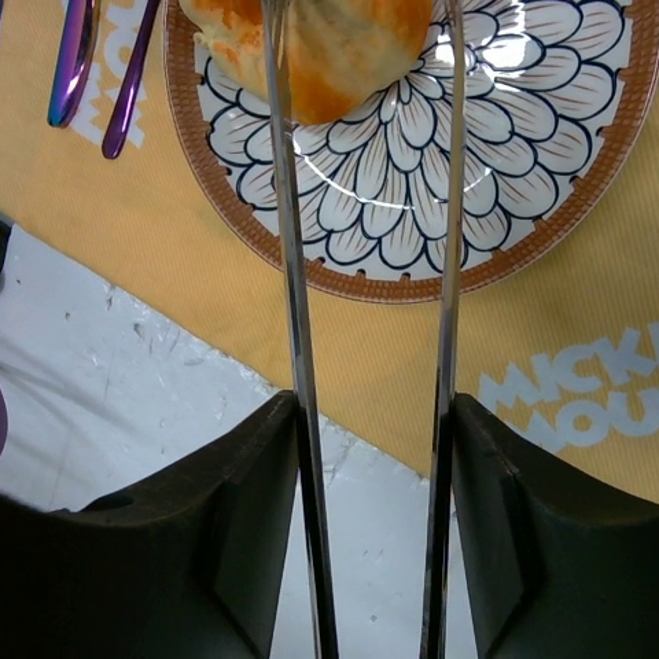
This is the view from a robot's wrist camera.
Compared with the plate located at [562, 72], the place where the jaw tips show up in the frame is lower.
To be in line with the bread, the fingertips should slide 9 millimeters left.
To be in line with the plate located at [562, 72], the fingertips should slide 77 millimeters right.
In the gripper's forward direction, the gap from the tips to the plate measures 142 millimeters.
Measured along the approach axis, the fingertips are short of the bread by 140 millimeters.
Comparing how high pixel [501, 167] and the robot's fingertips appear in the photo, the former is higher.
